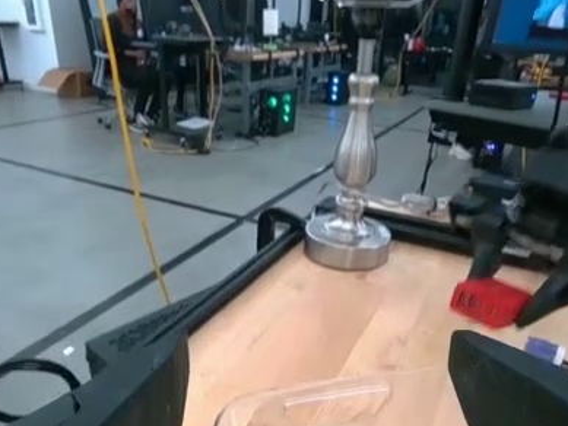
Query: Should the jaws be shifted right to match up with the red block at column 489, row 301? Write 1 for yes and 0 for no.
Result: 1
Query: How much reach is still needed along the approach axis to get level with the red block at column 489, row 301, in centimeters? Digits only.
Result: 24.7
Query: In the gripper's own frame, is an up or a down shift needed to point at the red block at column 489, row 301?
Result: down
